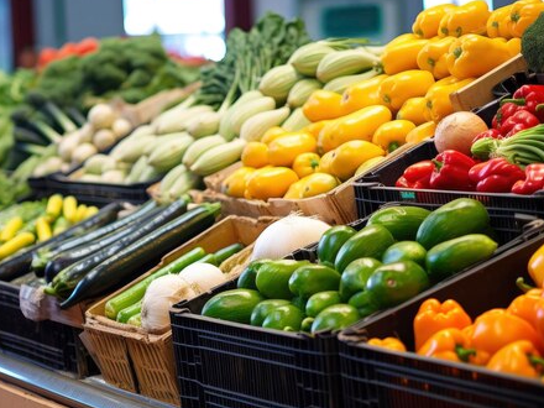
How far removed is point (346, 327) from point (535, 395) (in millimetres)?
522

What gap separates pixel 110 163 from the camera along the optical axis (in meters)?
4.70

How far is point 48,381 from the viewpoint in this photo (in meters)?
3.08

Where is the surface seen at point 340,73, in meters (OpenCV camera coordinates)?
(0.26, -0.49, 3.87)

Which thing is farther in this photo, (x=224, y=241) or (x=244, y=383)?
(x=224, y=241)

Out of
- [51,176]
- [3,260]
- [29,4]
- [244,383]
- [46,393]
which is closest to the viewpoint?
[244,383]

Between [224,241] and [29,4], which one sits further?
[29,4]

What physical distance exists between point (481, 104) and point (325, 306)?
46.2 inches

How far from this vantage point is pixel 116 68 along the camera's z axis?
226 inches

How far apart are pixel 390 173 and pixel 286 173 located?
1.72 feet

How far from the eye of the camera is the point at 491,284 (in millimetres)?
2214

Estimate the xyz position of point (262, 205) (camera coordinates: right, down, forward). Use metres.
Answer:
(-0.03, 0.01, 3.33)

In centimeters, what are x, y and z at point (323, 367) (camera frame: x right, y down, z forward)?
(10, 33, 209)

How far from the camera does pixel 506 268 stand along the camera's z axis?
2.23 m

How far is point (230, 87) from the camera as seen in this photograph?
4632 millimetres

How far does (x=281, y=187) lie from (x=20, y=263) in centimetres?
102

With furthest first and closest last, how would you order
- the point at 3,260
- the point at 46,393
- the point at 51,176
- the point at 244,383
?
the point at 51,176 > the point at 3,260 > the point at 46,393 > the point at 244,383

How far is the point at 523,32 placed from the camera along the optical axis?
10.6 ft

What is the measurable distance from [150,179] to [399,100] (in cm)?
128

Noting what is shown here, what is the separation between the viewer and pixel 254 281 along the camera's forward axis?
8.47 ft

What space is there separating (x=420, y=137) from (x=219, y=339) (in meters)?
1.14

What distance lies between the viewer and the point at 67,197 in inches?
178

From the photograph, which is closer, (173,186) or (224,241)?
(224,241)
